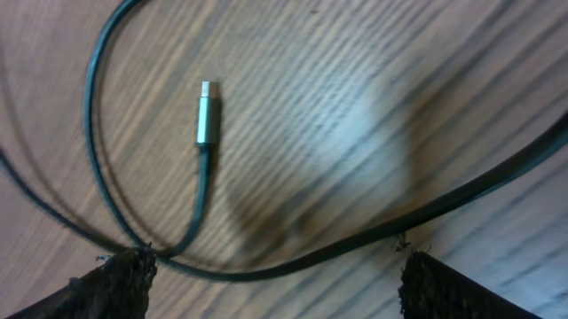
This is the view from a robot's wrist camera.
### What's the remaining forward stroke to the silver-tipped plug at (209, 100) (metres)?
~0.058m

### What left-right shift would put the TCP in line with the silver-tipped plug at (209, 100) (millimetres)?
33mm left

